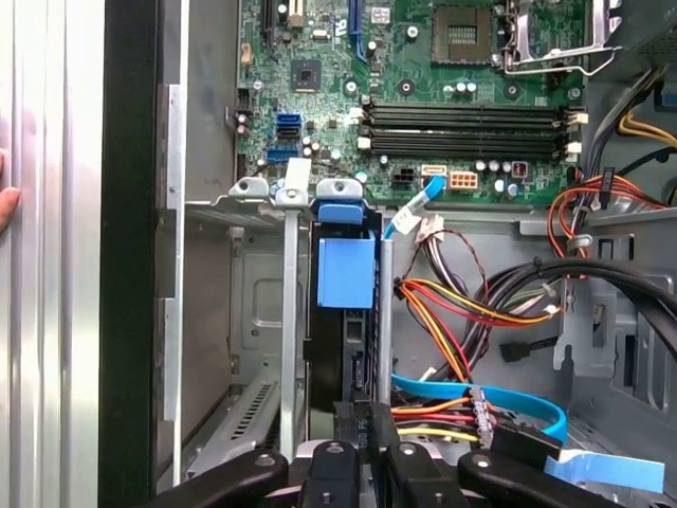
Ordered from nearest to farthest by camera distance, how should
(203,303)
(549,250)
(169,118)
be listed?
1. (169,118)
2. (203,303)
3. (549,250)

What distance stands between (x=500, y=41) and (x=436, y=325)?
0.20 metres

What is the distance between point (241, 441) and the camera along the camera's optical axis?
201mm

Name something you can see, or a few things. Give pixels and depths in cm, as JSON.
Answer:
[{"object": "disk", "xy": [346, 307], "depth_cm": 15.7}]

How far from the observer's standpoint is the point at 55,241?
1.045ft

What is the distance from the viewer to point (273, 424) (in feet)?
0.74

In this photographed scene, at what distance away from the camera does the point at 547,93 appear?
292mm

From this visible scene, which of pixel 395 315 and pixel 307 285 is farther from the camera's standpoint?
pixel 395 315

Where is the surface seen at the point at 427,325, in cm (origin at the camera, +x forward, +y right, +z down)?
(24.1, 5.1, 3.8)

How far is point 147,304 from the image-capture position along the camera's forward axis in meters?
0.14

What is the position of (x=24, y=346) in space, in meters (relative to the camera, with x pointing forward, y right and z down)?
(0.320, -0.243, 0.067)

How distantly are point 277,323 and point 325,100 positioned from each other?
165 mm

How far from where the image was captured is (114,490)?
14.4cm

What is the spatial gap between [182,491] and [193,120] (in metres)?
0.19

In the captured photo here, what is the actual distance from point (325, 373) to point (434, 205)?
0.584 ft

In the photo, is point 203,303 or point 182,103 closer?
point 182,103

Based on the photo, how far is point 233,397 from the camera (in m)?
0.28

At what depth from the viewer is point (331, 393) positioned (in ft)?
0.53
